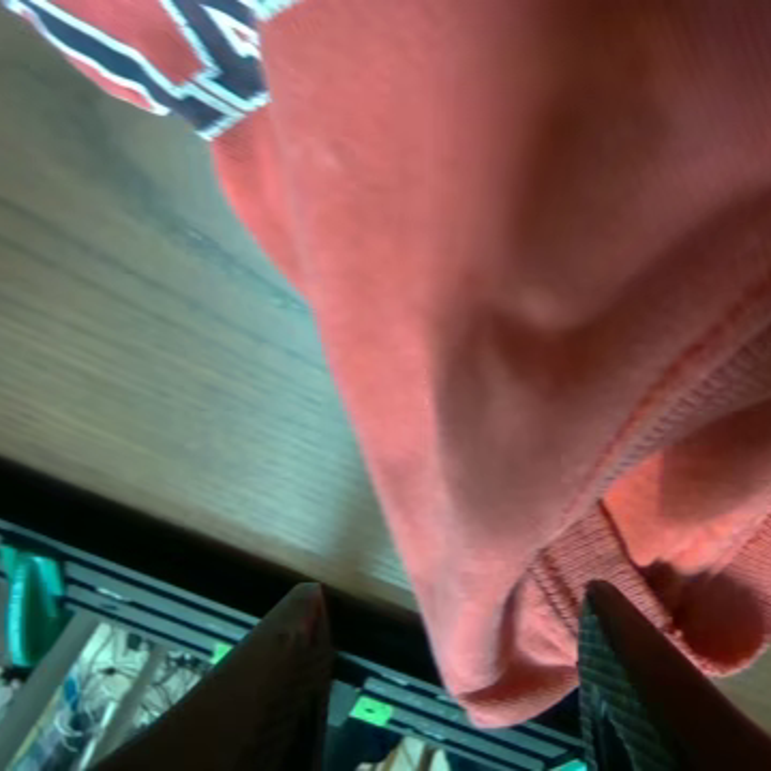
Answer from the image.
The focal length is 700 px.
[INFO] hand-frame displacement to the red fabric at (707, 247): 3.2 cm right, 5.0 cm up and 1.4 cm forward.
